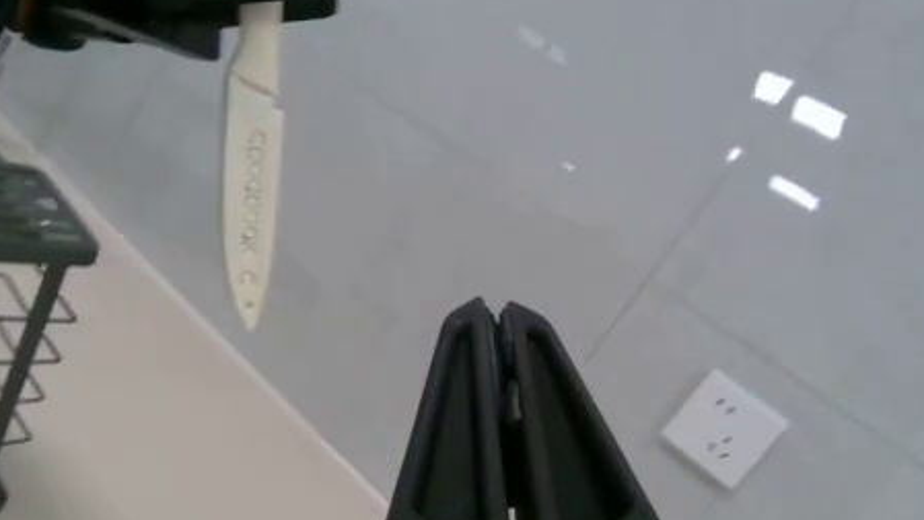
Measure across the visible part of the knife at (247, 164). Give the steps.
Real size: about 2.5 cm
Edge pixels: (224, 164), (281, 165)
Size in the image = sqrt((281 - 224)^2 + (165 - 164)^2) = 57 px
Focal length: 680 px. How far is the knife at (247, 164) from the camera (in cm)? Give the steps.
Depth = focal length * real size / size in the image = 680 * 2.5 / 57 = 29.8 cm
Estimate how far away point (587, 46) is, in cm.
68.8
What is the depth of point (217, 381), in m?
0.710
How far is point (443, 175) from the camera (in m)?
0.776
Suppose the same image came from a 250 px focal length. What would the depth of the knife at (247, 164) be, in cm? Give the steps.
Depth = focal length * real size / size in the image = 250 * 2.5 / 57 = 11.0 cm
